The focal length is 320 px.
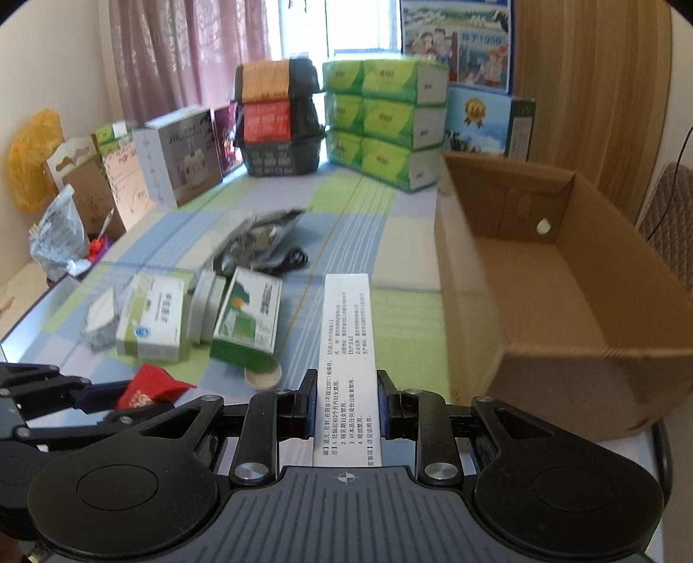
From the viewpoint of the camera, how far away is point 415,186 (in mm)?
572

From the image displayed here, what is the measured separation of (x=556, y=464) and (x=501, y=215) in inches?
17.56

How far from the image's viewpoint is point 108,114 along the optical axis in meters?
1.425

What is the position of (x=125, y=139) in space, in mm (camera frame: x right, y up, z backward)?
(-1017, 743, -1107)

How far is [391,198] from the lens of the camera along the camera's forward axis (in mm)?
566

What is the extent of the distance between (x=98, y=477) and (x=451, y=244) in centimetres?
31.1

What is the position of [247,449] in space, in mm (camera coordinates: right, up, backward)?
(-22, -34, -65)

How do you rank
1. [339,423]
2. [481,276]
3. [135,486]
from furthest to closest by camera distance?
1. [481,276]
2. [339,423]
3. [135,486]

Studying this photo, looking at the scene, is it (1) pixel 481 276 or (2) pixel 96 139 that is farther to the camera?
(2) pixel 96 139

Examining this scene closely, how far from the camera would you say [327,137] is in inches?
26.91

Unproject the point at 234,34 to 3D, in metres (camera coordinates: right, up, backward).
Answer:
(-0.539, 1.281, -1.105)

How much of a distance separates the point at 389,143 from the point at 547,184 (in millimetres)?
297

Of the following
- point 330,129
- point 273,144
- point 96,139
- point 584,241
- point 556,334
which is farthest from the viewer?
point 96,139

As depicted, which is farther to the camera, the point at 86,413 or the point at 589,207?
the point at 589,207

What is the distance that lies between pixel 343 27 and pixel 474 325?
1.774 m

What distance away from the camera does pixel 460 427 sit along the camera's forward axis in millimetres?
85

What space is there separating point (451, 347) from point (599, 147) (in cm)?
74.3

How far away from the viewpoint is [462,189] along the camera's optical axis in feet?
1.353

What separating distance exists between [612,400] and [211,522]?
245 mm

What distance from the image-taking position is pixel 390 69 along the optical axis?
452 mm

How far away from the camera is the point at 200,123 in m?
0.547

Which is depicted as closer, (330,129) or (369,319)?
(369,319)

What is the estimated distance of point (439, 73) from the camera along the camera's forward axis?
0.448 m
